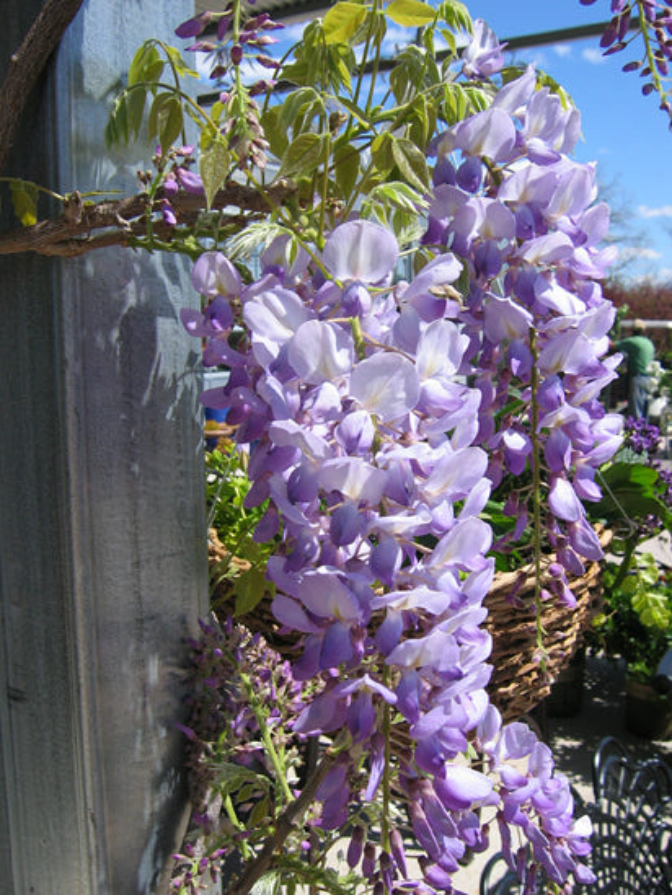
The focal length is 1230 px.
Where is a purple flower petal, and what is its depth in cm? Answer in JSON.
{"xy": [361, 251], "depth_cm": 35.6}
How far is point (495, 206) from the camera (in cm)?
38.2
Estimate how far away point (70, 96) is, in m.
0.428
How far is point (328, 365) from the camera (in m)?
0.337
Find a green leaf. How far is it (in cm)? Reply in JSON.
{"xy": [214, 167], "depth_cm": 38.4}
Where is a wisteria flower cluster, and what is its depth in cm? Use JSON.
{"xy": [424, 473], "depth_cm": 34.6}
